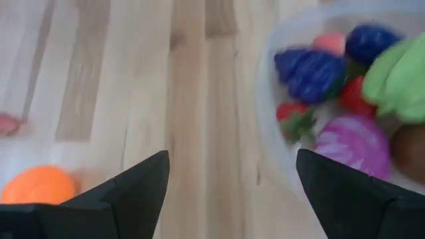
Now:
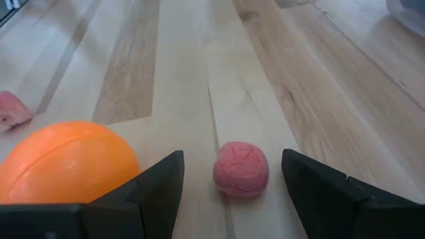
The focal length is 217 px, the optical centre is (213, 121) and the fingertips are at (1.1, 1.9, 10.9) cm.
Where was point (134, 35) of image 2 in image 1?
[87, 48]
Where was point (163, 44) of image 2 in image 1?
[106, 65]
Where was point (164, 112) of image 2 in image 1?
[97, 140]
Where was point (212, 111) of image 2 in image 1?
[124, 145]
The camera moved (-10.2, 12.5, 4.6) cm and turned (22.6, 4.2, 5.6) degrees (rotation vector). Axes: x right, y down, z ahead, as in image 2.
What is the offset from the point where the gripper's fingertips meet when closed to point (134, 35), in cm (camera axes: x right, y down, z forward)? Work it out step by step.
Same point in image 1: (87, 48)
Lens distortion: small
Corrected for the turn = (87, 48) rotated by (-22.6, -4.2, -5.6) degrees = (68, 148)
Disparity in y = 148 - 35 = 113 px
Pixels from centre = 148 - 121 = 27 px
Depth = (focal length * move down - pixels from centre * move ahead) / disparity = (217 * 12.5 - 27 * 4.6) / 113 = (2712.5 - 124.2) / 113 = 2588.3 / 113 = 22.9 cm
Right of the camera ≈ -8.5 cm
Down from the camera ≈ -9.2 cm
From the fingertips = (right, down, depth) - fingertips = (-8.5, -9.2, 22.9) - (1.1, 1.9, 10.9) = (-9.6, -11.1, 12.0) cm
Between the fingers? no
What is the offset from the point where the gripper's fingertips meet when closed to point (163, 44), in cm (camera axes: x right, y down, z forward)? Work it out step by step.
Same point in image 1: (106, 65)
Lens distortion: small
Corrected for the turn = (106, 65) rotated by (-22.6, -4.2, -5.6) degrees = (86, 163)
Disparity in y = 163 - 44 = 119 px
Pixels from centre = 163 - 121 = 42 px
Depth = (focal length * move down - pixels from centre * move ahead) / disparity = (217 * 12.5 - 42 * 4.6) / 119 = (2712.5 - 193.2) / 119 = 2519.3 / 119 = 21.2 cm
Right of the camera = (x - centre x) * depth / focal length = (163 - 213) * 21.2 / 217 = -4.9 cm
Down from the camera = (y - centre y) * depth / focal length = (44 - 121) * 21.2 / 217 = -7.5 cm
From the fingertips = (right, down, depth) - fingertips = (-4.9, -7.5, 21.2) - (1.1, 1.9, 10.9) = (-6.0, -9.4, 10.3) cm
Between the fingers? no
